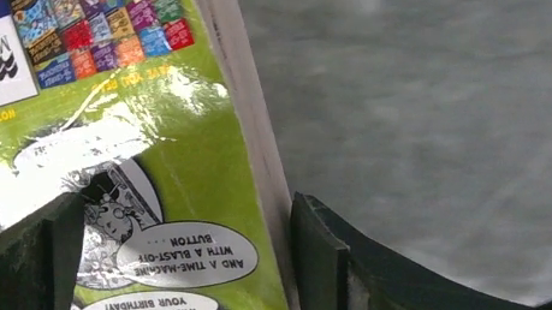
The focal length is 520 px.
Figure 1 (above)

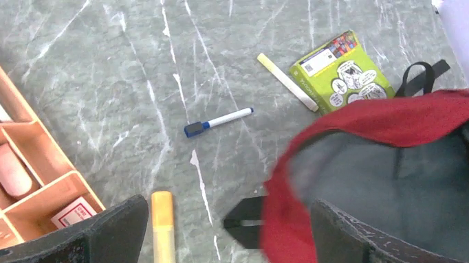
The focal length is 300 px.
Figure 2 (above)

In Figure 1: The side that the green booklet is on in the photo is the left.
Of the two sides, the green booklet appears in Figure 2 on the right.
